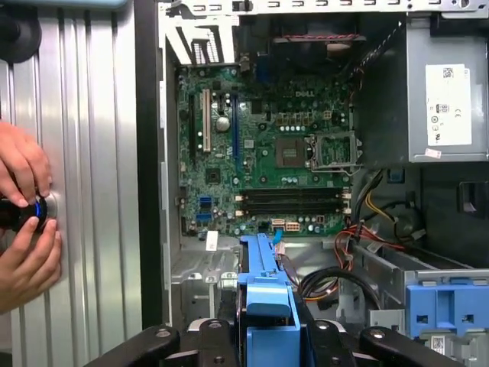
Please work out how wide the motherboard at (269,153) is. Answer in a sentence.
For the motherboard at (269,153), the width is 24.6cm.
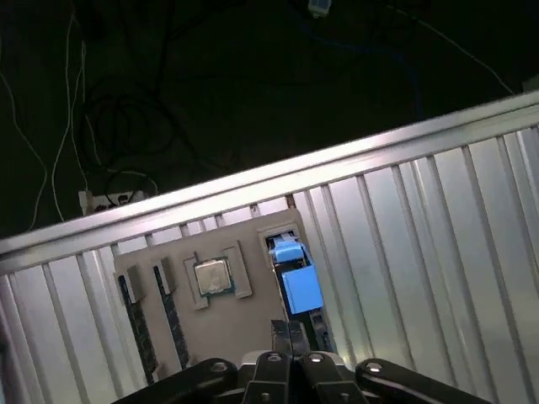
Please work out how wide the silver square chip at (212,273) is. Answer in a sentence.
For the silver square chip at (212,273), the width is 3.3cm.
